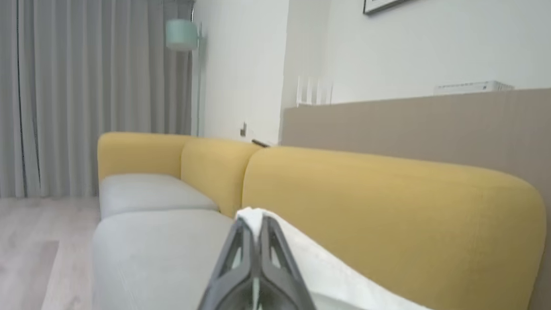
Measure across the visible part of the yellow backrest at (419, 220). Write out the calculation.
Real size ~ 109.3 cm
Edge pixels: (253, 155), (539, 268)
Apparent size = sqrt((539 - 253)**2 + (268 - 155)**2) = 308 px
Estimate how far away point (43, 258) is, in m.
1.677
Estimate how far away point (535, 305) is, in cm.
77.7
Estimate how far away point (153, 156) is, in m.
2.576
